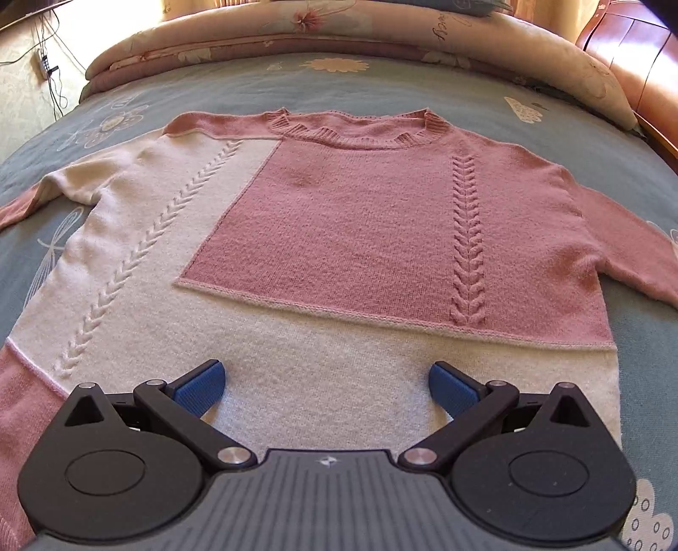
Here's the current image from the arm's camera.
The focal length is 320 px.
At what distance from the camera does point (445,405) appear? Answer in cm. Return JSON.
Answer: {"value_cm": 11.4}
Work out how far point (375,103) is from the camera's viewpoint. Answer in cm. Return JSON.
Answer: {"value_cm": 36.9}
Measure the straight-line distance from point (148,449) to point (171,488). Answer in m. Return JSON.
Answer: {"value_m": 0.014}
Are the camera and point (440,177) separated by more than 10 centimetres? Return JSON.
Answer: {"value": true}
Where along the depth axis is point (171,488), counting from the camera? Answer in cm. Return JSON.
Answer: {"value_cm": 4.4}
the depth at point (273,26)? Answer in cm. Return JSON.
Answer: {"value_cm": 59.5}
